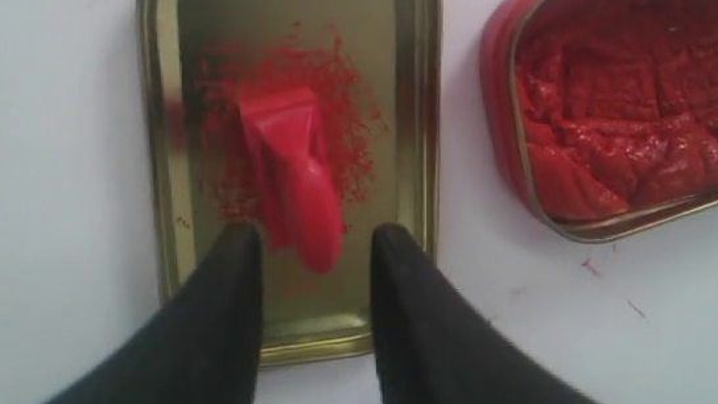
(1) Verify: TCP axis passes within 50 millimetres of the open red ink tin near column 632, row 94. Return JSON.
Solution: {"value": false}
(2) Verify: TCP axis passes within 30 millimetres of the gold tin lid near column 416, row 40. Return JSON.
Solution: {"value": false}
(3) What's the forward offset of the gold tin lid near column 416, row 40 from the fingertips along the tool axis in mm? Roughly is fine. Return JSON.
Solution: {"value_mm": 98}
